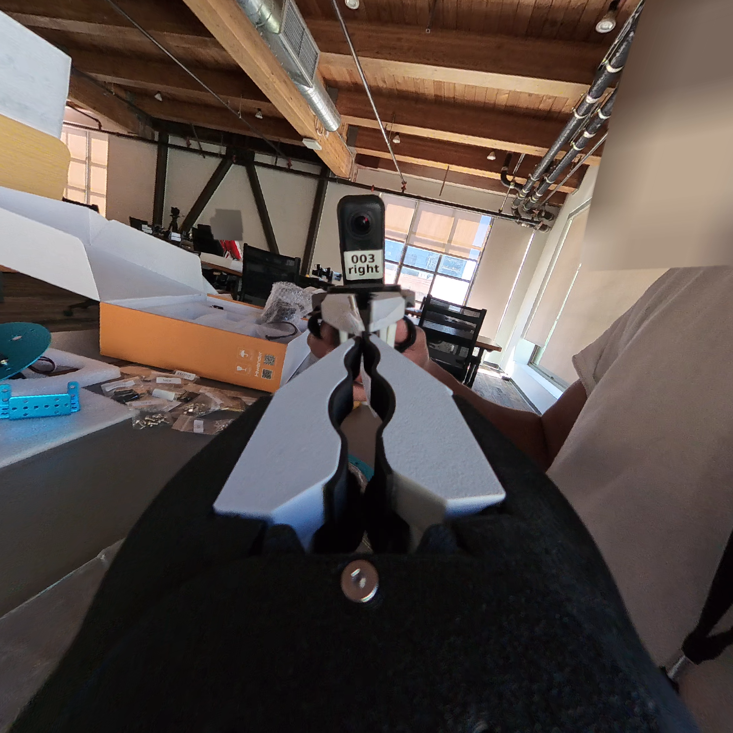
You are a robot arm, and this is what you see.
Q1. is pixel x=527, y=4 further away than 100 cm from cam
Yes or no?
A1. Yes.

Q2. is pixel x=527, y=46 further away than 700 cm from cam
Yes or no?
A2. No.

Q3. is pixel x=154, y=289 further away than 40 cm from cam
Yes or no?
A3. Yes.

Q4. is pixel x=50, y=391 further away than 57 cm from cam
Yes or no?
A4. No.

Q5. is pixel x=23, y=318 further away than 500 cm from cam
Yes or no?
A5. No.

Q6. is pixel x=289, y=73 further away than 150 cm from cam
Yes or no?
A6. Yes.

